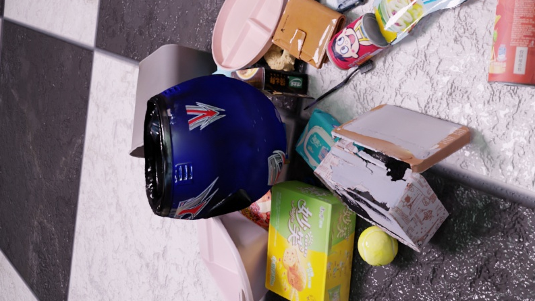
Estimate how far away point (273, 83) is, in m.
1.159
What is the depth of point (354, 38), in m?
1.014
